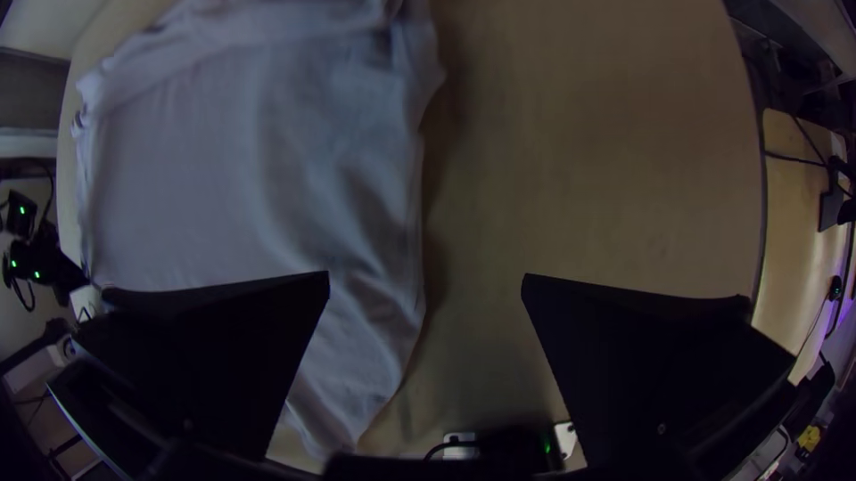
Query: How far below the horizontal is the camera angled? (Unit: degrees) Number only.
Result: 77
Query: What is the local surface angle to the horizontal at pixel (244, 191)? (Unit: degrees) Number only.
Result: 3
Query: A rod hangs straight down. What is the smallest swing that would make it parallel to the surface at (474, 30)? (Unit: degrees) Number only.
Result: 90
